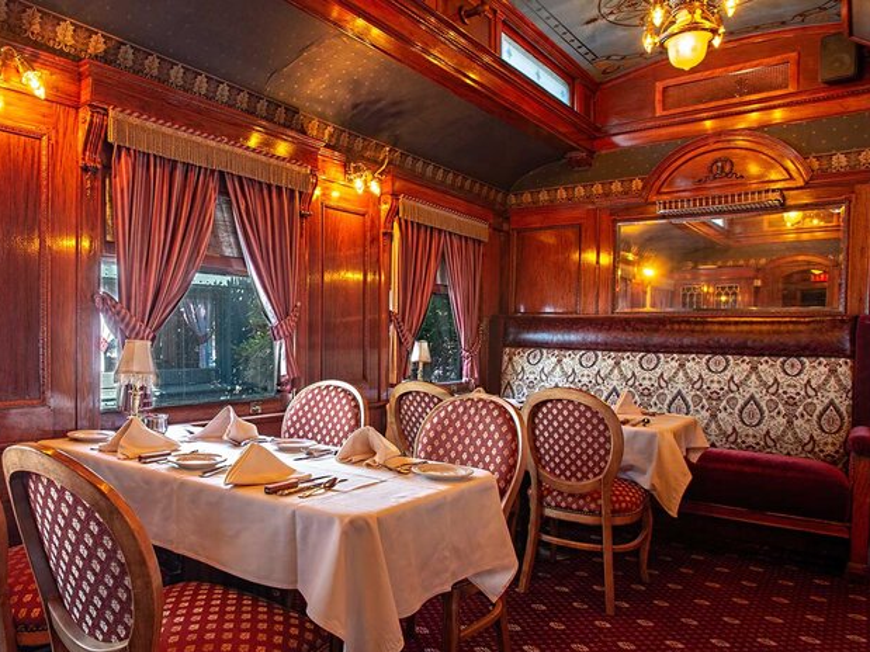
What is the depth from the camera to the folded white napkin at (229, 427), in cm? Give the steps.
Opposite edges: (196, 432), (257, 438)
Physical size across the view ≈ 29.2 cm
Size in pixels = √((257 - 196)² + (438 - 432)²) = 61 px
Focal length ≈ 700 px
Distance from the camera = focal length · physical size / size in pixels = 700 · 29.2 / 61 = 335.1 cm
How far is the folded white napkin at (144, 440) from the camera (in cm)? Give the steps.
Opposite edges: (100, 446), (179, 446)
Physical size across the view ≈ 33.1 cm
Size in pixels = 179 - 100 = 79 px
Distance from the camera = focal length · physical size / size in pixels = 700 · 33.1 / 79 = 293.3 cm
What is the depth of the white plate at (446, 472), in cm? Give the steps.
Opposite edges: (412, 467), (472, 475)
Physical size across the view ≈ 21.6 cm
Size in pixels = √((472 - 412)² + (475 - 467)²) = 61 px
Distance from the camera = focal length · physical size / size in pixels = 700 · 21.6 / 61 = 247.9 cm
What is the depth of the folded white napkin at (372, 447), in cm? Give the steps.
Opposite edges: (337, 451), (401, 453)
Physical size across the view ≈ 24.8 cm
Size in pixels = √((401 - 337)² + (453 - 451)²) = 64 px
Distance from the camera = focal length · physical size / size in pixels = 700 · 24.8 / 64 = 271.2 cm
